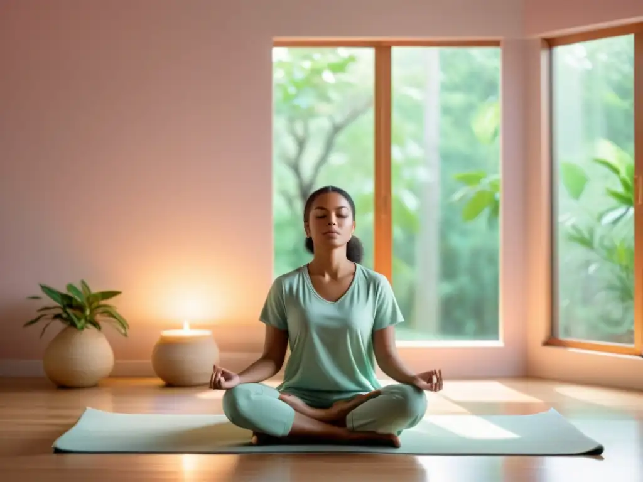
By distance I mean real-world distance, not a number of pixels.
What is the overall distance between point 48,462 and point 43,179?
88.1 inches

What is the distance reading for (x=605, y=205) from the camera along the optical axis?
444 cm

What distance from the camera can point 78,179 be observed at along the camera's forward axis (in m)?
4.60

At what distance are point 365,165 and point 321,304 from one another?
1.88 metres

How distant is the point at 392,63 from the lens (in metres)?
4.72

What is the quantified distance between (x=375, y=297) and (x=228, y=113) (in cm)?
192

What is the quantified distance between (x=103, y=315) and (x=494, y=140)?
2369mm

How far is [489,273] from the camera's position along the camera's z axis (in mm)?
4754

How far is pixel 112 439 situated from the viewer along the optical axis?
3006 mm

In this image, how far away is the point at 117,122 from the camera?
4.59 meters

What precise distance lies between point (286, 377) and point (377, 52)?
231 cm

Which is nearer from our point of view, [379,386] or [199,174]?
[379,386]

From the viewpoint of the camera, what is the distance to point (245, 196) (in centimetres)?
461

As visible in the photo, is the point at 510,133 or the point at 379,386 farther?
the point at 510,133

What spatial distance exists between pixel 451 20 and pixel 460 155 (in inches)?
29.0

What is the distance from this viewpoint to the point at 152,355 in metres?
4.32

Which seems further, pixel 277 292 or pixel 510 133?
pixel 510 133

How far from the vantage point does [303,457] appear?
2.76m

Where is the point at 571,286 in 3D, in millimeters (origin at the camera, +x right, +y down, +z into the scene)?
(1348, 246, 4570)

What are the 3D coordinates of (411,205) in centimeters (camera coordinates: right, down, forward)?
(50, -20, 474)

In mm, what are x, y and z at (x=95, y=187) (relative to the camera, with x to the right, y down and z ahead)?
(-1227, -288, 4602)
